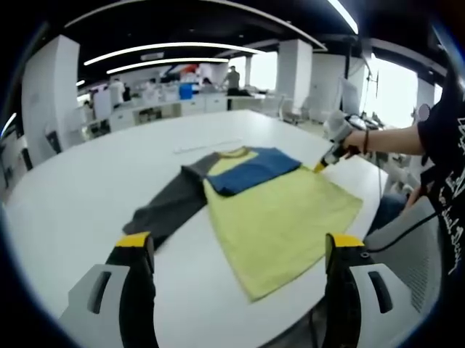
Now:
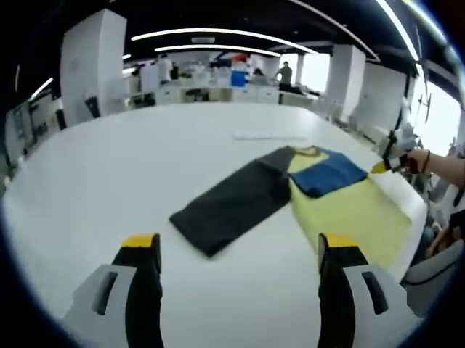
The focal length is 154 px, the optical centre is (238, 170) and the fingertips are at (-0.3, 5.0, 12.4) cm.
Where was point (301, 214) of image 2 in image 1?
[213, 213]
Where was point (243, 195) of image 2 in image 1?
[172, 200]
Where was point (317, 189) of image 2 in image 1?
[229, 188]
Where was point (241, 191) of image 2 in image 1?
[171, 197]
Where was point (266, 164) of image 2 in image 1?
[190, 172]
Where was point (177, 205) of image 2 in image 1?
[127, 217]
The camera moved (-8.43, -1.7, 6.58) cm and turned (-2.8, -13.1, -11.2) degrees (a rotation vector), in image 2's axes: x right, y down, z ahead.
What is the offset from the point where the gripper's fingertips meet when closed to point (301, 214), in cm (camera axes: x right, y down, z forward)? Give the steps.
Match in image 1: (213, 213)
Lens distortion: too large to triangulate
Depth by eye: about 25.6 cm
Right of the camera: about 11.6 cm
Down from the camera: about 8.0 cm
Offset = (right, down, depth) - fingertips = (11.6, 8.0, 25.6) - (-0.3, 5.0, 12.4) = (11.9, 3.0, 13.2) cm
If I closed now, would that point be between the fingertips? no
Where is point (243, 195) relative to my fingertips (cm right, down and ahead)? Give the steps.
Match in image 1: (172, 200)
Lens distortion: too large to triangulate
Depth by eye: about 27.8 cm
Right of the camera = (x - centre x) * depth / focal length = (243 - 238) * 27.8 / 154 = 0.9 cm
Down from the camera = (y - centre y) * depth / focal length = (195 - 170) * 27.8 / 154 = 4.5 cm
Offset = (right, down, depth) - fingertips = (0.9, 4.5, 27.8) - (-0.3, 5.0, 12.4) = (1.2, -0.5, 15.4) cm
If I closed now, would that point be between the fingertips? no
